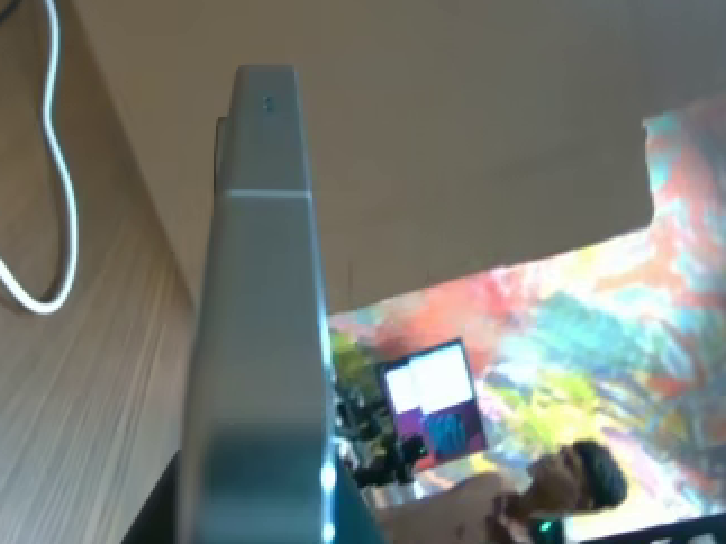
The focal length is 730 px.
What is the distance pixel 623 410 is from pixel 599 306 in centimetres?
48.5

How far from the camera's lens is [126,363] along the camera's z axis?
72.9cm

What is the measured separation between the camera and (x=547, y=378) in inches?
121.34

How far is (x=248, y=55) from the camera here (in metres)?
0.895

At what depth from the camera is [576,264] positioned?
9.651 ft

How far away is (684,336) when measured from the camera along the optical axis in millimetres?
3136

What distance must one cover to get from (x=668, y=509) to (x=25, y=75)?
3414 mm

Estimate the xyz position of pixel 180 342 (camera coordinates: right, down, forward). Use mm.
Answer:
(-240, 93, 940)

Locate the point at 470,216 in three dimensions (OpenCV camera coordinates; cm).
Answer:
(14.5, -7.8, 104.6)

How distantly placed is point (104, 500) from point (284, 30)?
582 millimetres

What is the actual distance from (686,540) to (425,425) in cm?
231.6

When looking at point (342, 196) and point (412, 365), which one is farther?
point (412, 365)

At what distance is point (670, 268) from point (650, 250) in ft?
0.390

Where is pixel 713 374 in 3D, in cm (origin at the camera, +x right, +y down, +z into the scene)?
(139.9, 40.7, 322.1)

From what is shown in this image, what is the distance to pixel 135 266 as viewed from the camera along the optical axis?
0.827m

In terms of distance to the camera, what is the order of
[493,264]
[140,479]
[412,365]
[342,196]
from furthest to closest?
[412,365] > [493,264] > [342,196] > [140,479]

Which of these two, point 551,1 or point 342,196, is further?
point 342,196

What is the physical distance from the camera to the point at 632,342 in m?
3.102

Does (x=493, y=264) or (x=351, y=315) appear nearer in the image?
(x=493, y=264)

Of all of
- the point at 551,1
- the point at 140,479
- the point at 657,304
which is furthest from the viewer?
the point at 657,304

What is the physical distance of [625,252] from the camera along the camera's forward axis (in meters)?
2.967

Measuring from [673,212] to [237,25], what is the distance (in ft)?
8.047

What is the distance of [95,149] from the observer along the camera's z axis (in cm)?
79.1
